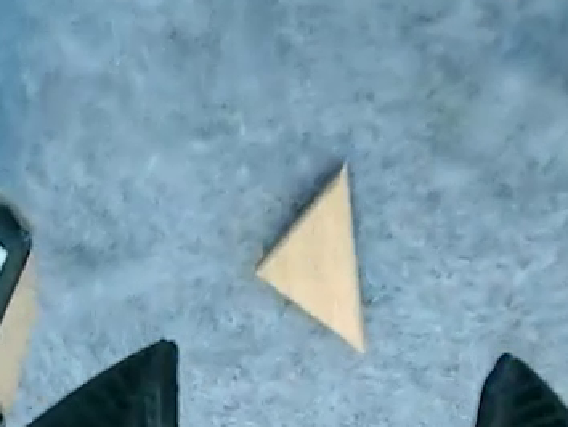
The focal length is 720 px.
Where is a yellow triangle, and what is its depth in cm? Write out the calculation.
Position in the image: (313, 265)
Opposite edges: (256, 268), (355, 258)
Size in pixels = sqrt((355 - 256)^2 + (268 - 258)^2) = 100 px
Physical size ≈ 2.4 cm
Depth = focal length * physical size / size in pixels = 720 * 2.4 / 100 = 17.3 cm
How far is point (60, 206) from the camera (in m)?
0.186
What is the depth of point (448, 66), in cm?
15.3
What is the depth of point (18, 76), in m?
0.173
